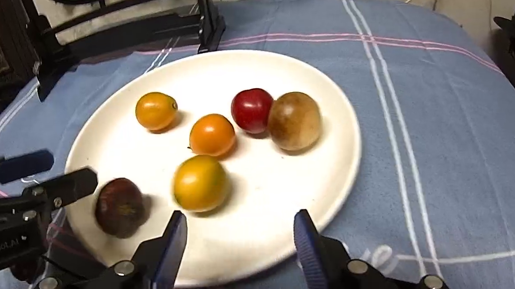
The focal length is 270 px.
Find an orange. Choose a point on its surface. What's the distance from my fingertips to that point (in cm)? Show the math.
Where the fingertips would meet: at (243, 222), depth ~ 12.9 cm
Orange: at (212, 137), depth ~ 20.0 cm
Forward = object depth - fingertip depth = 20.0 - 12.9 = 7.1 cm
Right of the fingertips ~ -2.3 cm
Down from the fingertips ~ -4.6 cm
Total distance = sqrt(forward**2 + right**2 + down**2) = sqrt(7.1**2 + (-2.3)**2 + (-4.6)**2) = 8.8 cm
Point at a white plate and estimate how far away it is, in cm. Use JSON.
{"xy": [234, 242], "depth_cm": 16.8}
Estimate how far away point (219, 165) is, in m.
0.179
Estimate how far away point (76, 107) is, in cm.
32.0
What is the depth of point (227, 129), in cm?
20.2
